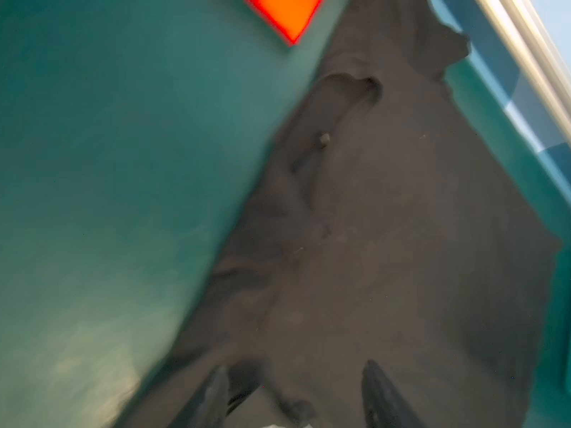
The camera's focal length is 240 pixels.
Q: Find which of point (546,308) and point (120,189) lies farther from the camera. Answer in a sentence.
A: Of the two, point (546,308) and point (120,189), the farther is point (546,308).
Q: Tell me the distance between point (527,179) and point (339,151). No need to be exact. Answer in a sentence.
A: The segment joining point (527,179) and point (339,151) has a length of 42 centimeters.
Q: Do you think point (518,227) or point (90,150) is closer to the camera? Answer in a sentence.
A: Of point (518,227) and point (90,150), the shallower in depth is point (90,150).
Q: Given 32 centimeters, is point (527,179) nearer the camera than that? (Y/N)
A: N.
Q: How far back from the lens is point (547,153)? No need to be exact. Answer in a sentence.
A: The camera's distance to point (547,153) comes out to 45 centimeters.
Q: How far apart are point (518,227) and point (546,308) in real space, point to point? No need to be exact. Tell me briefly.
A: Straight-line distance, point (518,227) to point (546,308): 16 centimeters.
Q: How far apart, point to point, are point (90,150) and point (547,153)? No need to be exact. Answer in a sentence.
A: In the real scene, point (90,150) and point (547,153) are separated by 71 centimeters, point to point.
Q: From this vantage point, how far off is point (339,151)? No need to be exact. Answer in a sentence.
A: The camera sees point (339,151) at a depth of 27 centimeters.
